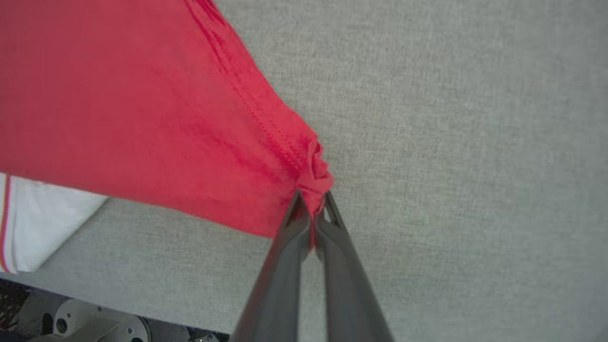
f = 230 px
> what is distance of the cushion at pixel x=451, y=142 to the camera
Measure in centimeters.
13.3 centimeters
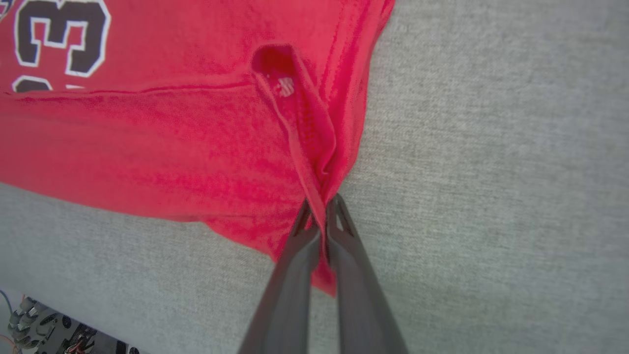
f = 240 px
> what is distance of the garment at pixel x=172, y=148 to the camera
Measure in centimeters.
12.1 centimeters
